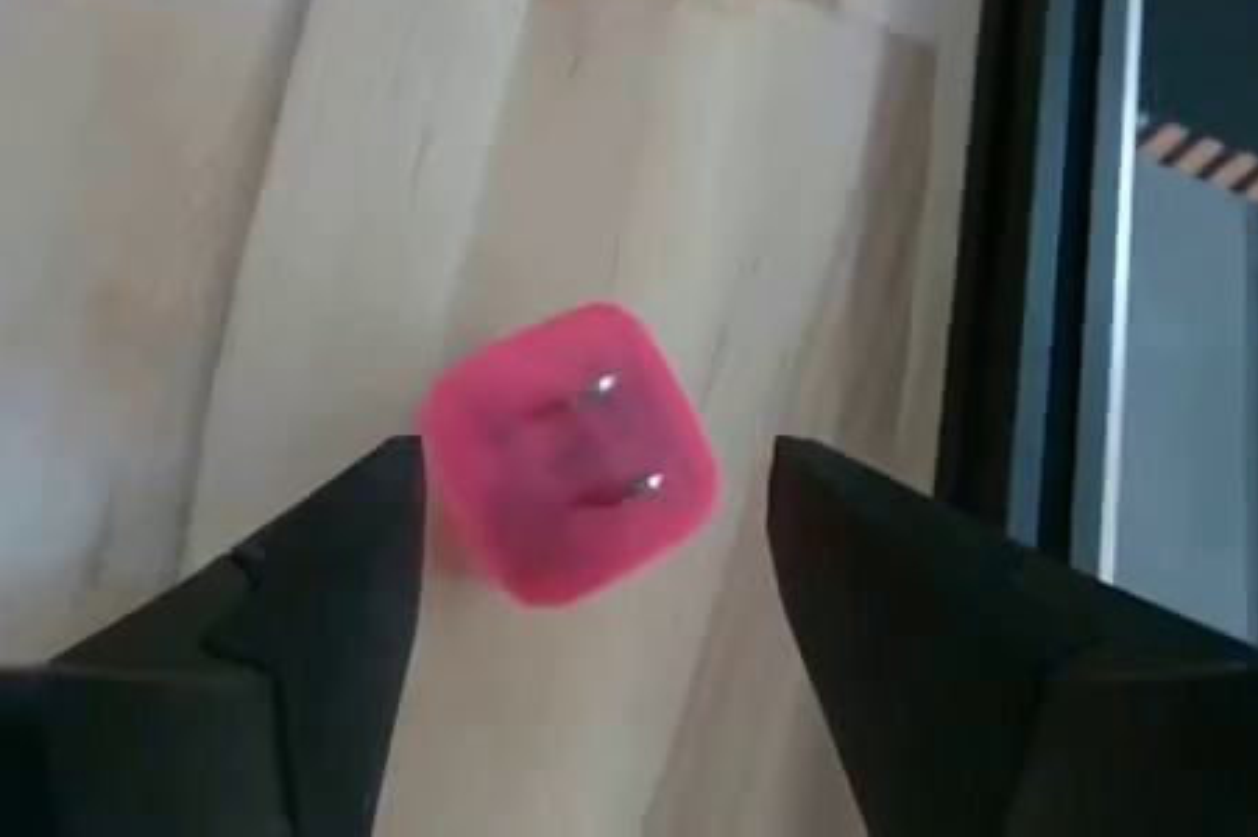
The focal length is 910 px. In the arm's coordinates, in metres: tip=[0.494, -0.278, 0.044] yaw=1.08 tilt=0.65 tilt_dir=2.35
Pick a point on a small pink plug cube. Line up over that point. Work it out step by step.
Small pink plug cube: at (573, 470)
Spot straight below the gripper: (579, 493)
Error right in the image ≈ -0.001 m
Error up in the image ≈ 0.003 m
Image right, in the arm's axes = (cos(yaw), sin(yaw)) = (cos(1.08), sin(1.08)) = (0.471, 0.882)
Image up, in the arm's axes = (-sin(yaw), cos(yaw)) = (-0.882, 0.471)
Move = error right × image right + error up × image up = -0.001 × (0.471, 0.882) + 0.003 × (-0.882, 0.471) = (-0.003, 0.001) m
Goal = tip + move = (0.494, -0.278) + (-0.003, 0.001) = (0.491, -0.277) m
Distance to move = √((-0.003)² + 0.001²) = 0.003 m
Lined up before moving (within 0.02 m)? 0.003 < 0.02, so yes
